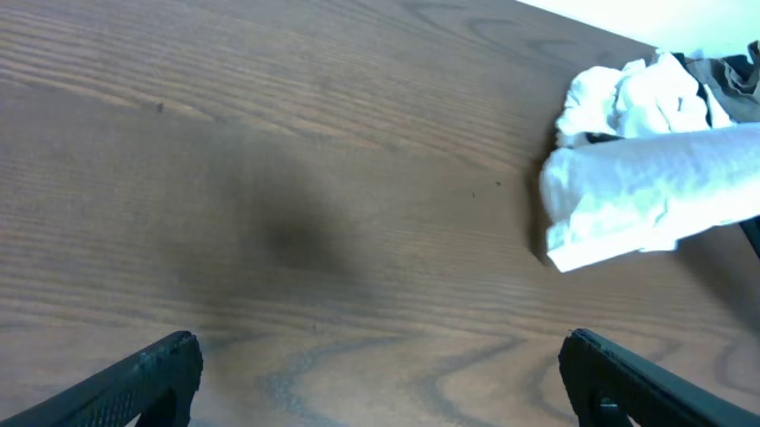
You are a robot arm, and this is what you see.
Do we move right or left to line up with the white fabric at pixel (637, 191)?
right
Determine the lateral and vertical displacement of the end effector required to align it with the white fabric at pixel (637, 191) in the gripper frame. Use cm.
22.1 right, 5.6 down
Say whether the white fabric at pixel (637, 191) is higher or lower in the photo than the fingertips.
higher
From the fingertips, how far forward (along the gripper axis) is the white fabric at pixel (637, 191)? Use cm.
23.6
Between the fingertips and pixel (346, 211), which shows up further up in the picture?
pixel (346, 211)
